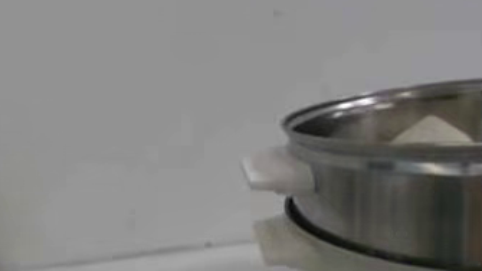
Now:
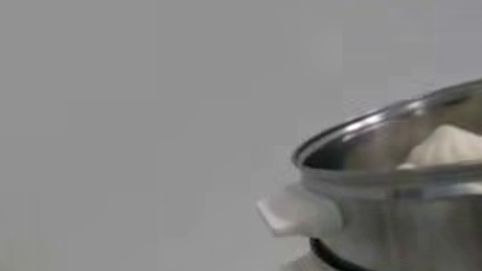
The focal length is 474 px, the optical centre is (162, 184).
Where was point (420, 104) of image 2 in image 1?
[411, 94]
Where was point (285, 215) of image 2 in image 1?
[264, 171]
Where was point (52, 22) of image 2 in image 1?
out of view
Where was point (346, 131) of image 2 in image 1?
[337, 108]
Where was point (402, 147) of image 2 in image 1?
[389, 132]
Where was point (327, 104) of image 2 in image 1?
[330, 81]
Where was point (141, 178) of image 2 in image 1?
[139, 123]
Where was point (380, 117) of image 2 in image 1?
[371, 100]
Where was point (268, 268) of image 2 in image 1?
[246, 230]
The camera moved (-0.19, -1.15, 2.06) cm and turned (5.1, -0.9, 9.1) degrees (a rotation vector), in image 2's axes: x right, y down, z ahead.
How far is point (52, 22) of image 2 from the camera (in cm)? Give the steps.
Match in image 1: out of view, so can't triangulate
Estimated depth ≈ 62.4 cm
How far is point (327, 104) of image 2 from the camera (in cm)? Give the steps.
Match in image 1: (330, 81)
Lens distortion: small
With the camera's turn undone = (330, 81) rotated by (-5.1, 0.9, -9.1) degrees = (320, 98)
Shift in x = 320 − 327 = -7 px, too small to triangulate
Estimated depth ≈ 65.3 cm
